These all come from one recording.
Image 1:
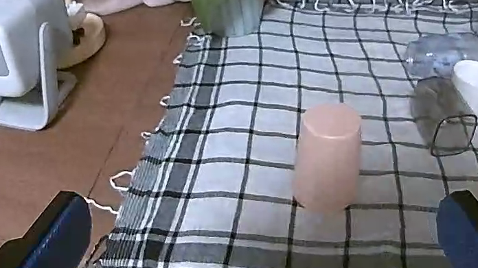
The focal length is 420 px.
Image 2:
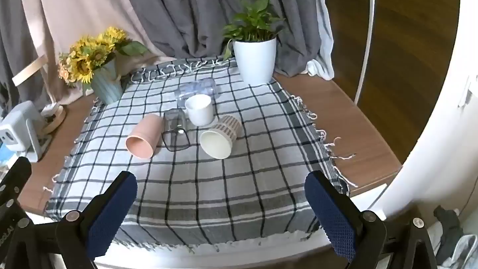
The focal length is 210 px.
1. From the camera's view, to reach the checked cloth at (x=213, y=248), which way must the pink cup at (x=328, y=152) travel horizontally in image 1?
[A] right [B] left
B
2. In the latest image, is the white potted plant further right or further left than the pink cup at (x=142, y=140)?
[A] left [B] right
B
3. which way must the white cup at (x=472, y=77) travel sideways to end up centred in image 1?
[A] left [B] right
A
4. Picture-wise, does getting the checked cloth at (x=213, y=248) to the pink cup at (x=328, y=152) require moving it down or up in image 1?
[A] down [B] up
B
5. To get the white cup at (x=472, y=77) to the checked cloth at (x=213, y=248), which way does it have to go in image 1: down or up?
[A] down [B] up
A
